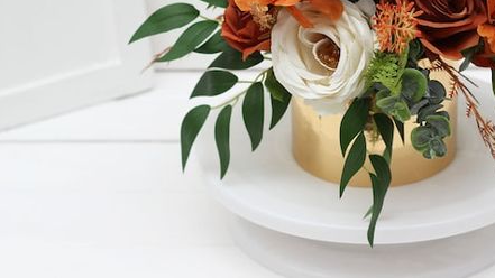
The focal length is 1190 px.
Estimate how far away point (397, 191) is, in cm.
87.1
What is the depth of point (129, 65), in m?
1.177
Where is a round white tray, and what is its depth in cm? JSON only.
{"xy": [405, 206], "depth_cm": 85.0}
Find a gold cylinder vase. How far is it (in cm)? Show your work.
Position in the image: (331, 159)
Edge pixels: (292, 139), (452, 158)
Span in the image = sqrt((452 - 292)**2 + (158 - 139)**2) = 161 px
Physical span ~ 12.0 cm
Depth = focal length * physical span / span in the image = 1190 * 12.0 / 161 = 88.7 cm
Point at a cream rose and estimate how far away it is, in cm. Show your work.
Position in the image: (322, 56)
Edge pixels: (276, 77), (372, 34)
Span in the image = sqrt((372 - 276)**2 + (77 - 34)**2) = 105 px
Physical span ~ 7.0 cm
Depth = focal length * physical span / span in the image = 1190 * 7.0 / 105 = 79.3 cm
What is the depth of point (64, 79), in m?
1.135
